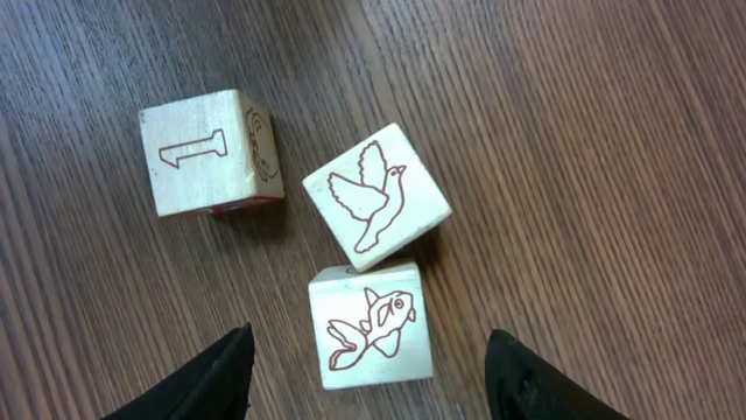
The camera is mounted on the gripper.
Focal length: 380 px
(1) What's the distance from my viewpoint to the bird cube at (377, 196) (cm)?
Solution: 9.8 cm
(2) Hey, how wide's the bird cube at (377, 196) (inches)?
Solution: 1.1 in
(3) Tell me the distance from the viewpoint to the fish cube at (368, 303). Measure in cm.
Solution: 9.8 cm
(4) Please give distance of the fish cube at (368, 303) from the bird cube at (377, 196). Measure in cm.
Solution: 2.8 cm
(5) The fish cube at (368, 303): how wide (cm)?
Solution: 2.9 cm
